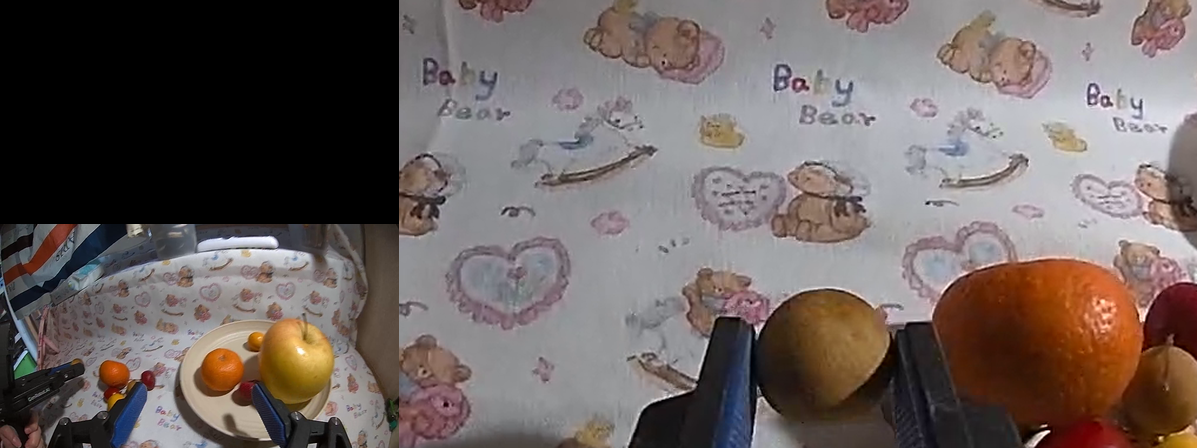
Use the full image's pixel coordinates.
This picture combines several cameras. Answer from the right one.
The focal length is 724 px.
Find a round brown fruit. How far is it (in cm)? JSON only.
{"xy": [822, 352], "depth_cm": 11.0}
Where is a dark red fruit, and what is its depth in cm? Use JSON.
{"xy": [1185, 319], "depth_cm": 18.0}
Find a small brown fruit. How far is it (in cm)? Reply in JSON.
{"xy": [1164, 390], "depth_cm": 16.4}
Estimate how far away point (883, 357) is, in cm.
11.3
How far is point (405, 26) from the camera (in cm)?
22.9
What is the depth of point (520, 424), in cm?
15.5
